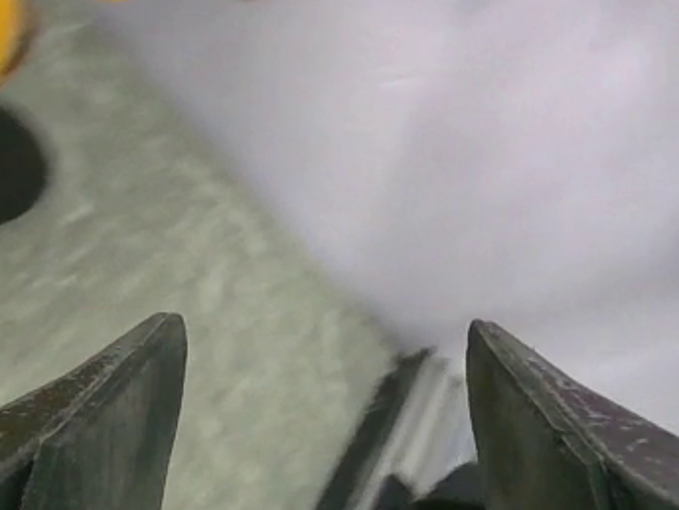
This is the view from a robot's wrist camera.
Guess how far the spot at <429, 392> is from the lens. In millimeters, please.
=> 859 mm.
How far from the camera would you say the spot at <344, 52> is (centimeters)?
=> 76.8 cm.
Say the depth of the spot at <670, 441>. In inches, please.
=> 3.5 in.
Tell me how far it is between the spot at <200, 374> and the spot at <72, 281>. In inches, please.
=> 5.2 in.
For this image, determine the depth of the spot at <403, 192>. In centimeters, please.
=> 81.6 cm.
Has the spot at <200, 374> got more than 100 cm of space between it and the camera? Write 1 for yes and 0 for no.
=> 0
